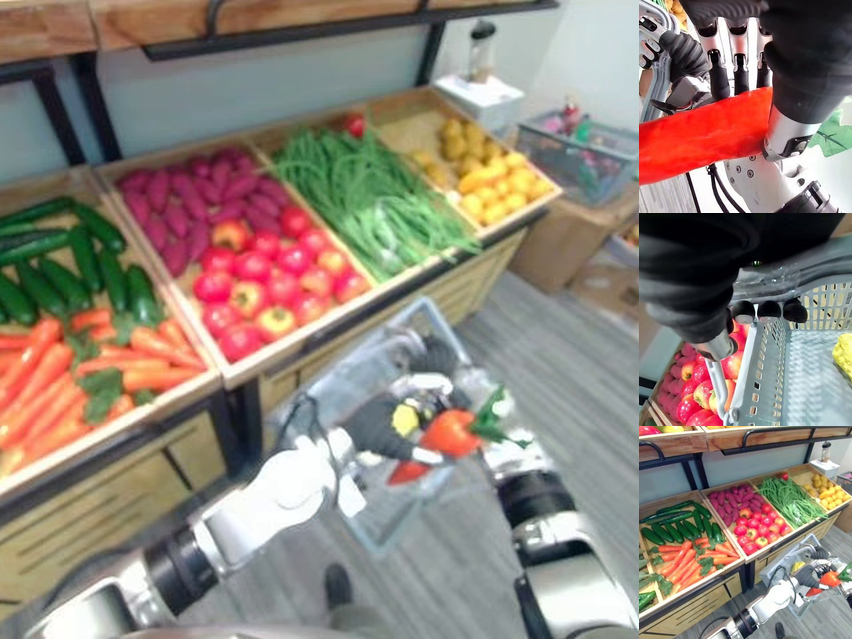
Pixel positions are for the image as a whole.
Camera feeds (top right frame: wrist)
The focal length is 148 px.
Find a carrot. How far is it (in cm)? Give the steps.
Pixel: (684, 139)
Edge pixels: (676, 113), (692, 169)
Span in the image = √((692 - 676)² + (169 - 113)²) = 58 px
Physical span ≈ 4.1 cm
Depth = focal length · physical span / span in the image = 148 · 4.1 / 58 = 10.5 cm
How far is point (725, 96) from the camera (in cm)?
13.9
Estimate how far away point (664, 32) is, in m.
0.18
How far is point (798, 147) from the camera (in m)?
0.09
